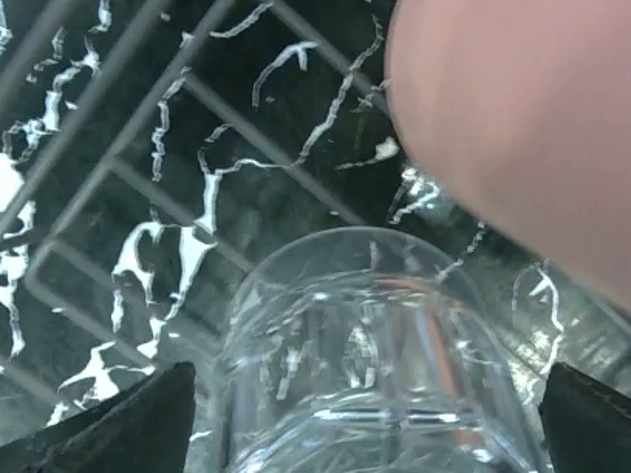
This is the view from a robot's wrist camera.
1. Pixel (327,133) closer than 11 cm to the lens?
no
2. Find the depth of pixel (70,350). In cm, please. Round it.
Depth: 22 cm.
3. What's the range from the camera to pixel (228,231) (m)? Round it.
0.20 m from the camera.
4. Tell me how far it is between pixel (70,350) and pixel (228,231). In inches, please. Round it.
The distance is about 3 in.
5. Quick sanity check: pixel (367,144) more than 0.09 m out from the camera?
yes
